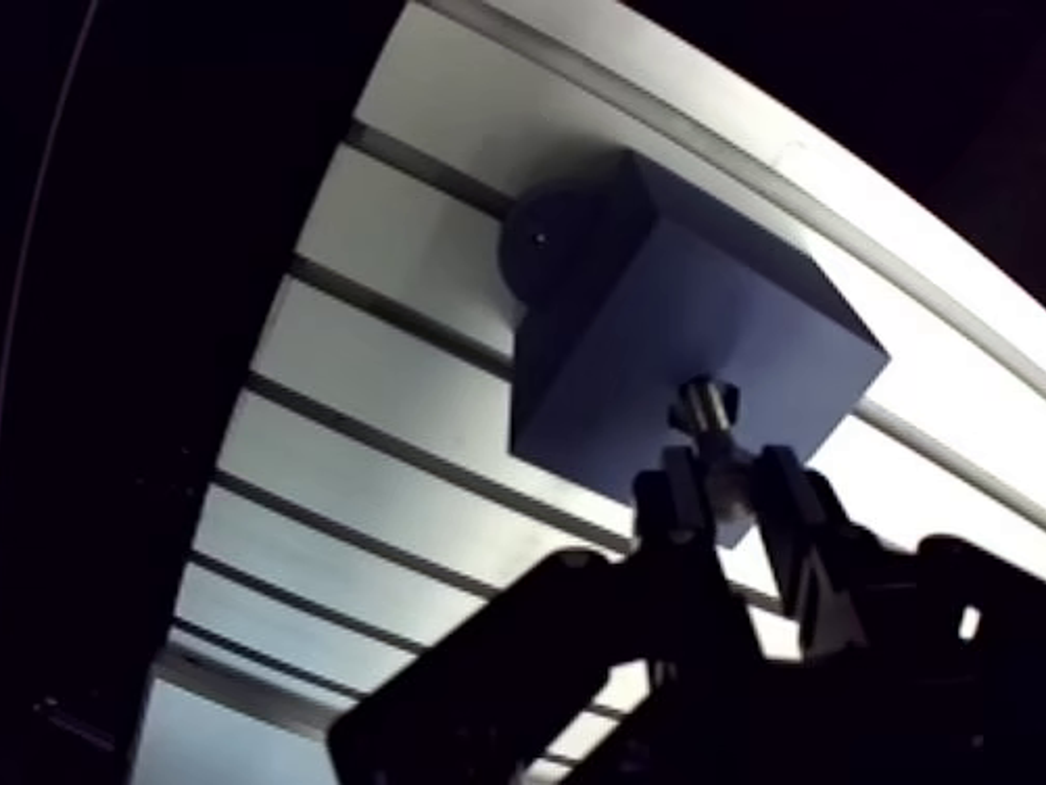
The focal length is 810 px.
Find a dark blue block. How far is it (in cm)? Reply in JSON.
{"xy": [671, 295], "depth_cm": 18.9}
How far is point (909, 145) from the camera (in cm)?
24.6
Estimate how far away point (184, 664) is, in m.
0.350
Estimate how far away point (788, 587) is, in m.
0.150
